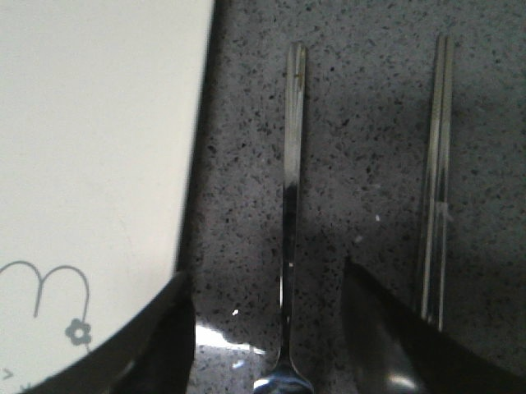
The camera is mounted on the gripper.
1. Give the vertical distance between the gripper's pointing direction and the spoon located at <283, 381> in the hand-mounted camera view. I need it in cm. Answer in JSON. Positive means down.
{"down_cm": 6.1}
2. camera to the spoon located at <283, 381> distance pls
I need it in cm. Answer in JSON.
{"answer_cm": 16.5}
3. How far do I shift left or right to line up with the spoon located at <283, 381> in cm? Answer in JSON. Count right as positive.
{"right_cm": 0.6}
